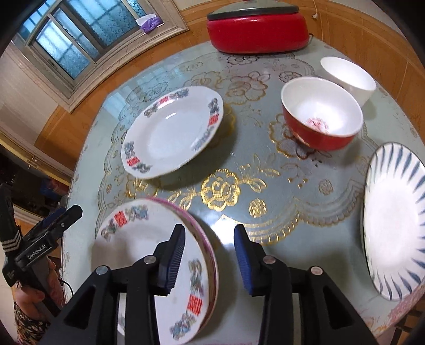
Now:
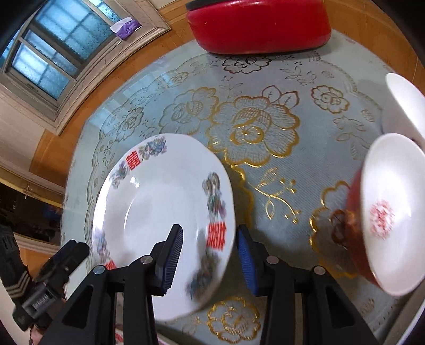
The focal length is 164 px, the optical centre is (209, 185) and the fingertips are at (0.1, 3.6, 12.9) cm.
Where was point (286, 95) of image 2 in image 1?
[262, 75]
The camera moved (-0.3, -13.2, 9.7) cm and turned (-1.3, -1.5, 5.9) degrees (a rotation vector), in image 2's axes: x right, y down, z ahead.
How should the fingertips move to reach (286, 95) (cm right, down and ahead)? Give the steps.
Match in image 1: (262, 75)
Lens distortion: too large to triangulate
Depth by eye ≈ 16.9 cm
Right of the camera ≈ 9.8 cm
Down from the camera ≈ -11.5 cm
From the fingertips = (right, down, depth) − fingertips = (9.8, -11.5, 16.9) − (0.1, 3.6, 12.9) = (9.7, -15.1, 4.0) cm
Would the fingertips close on that exact spot? no
